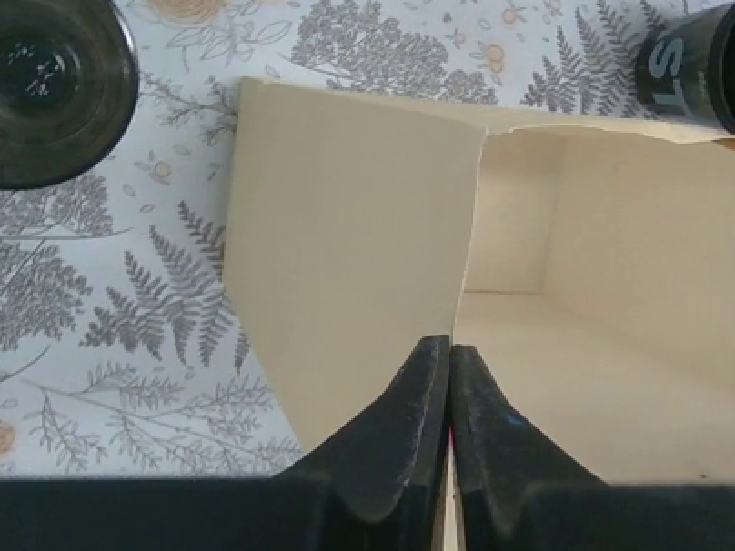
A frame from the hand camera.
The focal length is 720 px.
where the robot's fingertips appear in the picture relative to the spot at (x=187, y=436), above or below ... Above.
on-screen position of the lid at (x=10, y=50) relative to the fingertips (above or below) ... Above.
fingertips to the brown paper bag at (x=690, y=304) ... 9 inches.
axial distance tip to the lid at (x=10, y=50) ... 8 inches.
